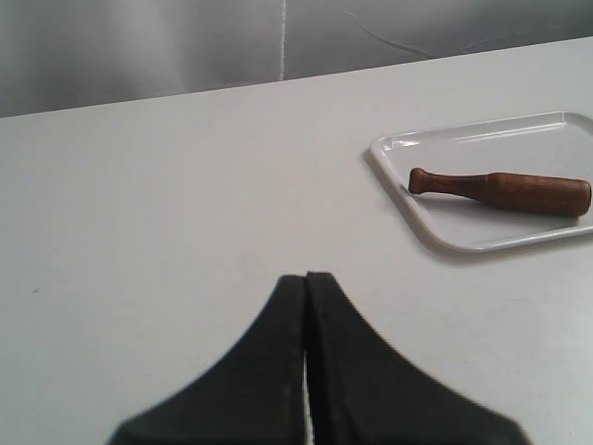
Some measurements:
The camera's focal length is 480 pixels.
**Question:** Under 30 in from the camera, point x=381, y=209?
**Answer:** Yes.

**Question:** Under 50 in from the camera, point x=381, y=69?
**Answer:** Yes.

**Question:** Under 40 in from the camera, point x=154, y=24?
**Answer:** Yes.

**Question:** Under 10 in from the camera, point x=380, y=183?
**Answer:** No.

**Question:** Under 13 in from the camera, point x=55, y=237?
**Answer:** No.

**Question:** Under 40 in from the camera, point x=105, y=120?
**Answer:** Yes.

